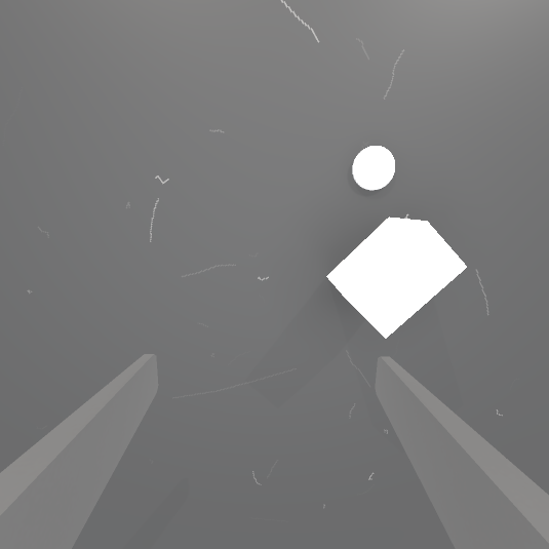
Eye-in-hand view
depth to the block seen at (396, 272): 12.0 centimeters
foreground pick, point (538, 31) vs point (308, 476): Point (538, 31)
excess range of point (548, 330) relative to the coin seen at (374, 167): 2.3 centimeters
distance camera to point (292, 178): 14.6 centimeters
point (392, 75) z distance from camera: 13.8 centimeters
